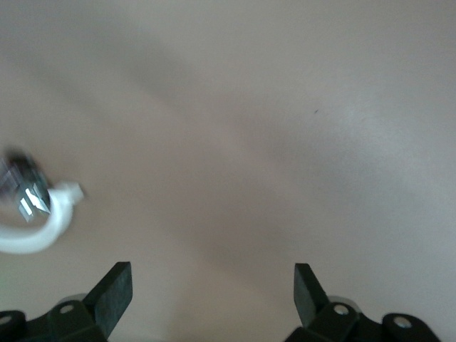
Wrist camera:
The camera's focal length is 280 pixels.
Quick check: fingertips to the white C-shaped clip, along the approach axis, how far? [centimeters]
20.6 cm forward.
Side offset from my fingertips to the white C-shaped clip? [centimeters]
28.2 cm left to line up with the white C-shaped clip.
